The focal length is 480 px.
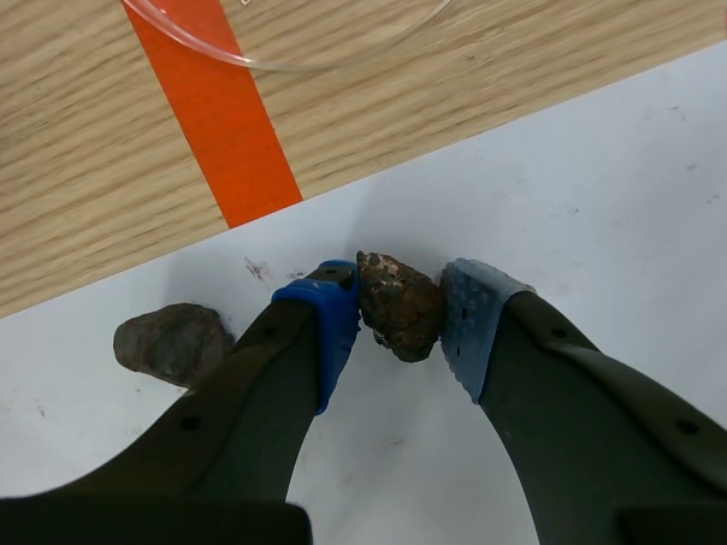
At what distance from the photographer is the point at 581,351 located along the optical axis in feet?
0.294

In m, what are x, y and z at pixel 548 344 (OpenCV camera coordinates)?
(0.036, 0.014, 0.093)

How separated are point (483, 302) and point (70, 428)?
0.418 feet

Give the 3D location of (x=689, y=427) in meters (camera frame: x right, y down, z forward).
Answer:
(0.050, 0.024, 0.071)

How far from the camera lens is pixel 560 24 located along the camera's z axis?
10.0 centimetres

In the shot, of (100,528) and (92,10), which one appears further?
(92,10)

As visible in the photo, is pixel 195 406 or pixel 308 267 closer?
pixel 195 406

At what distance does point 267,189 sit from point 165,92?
0.103 feet

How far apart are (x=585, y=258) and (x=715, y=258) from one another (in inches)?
1.24

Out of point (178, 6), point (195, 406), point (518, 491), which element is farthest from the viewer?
point (518, 491)

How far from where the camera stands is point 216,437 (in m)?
0.072

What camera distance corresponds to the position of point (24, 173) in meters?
0.116

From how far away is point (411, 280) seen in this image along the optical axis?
124 mm

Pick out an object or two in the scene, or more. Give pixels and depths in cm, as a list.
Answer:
- white paper (597, 191): 11.1 cm

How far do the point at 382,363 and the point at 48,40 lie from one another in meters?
0.110

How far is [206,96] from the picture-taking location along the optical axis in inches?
4.24

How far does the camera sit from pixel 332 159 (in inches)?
4.38

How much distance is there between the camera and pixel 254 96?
107mm
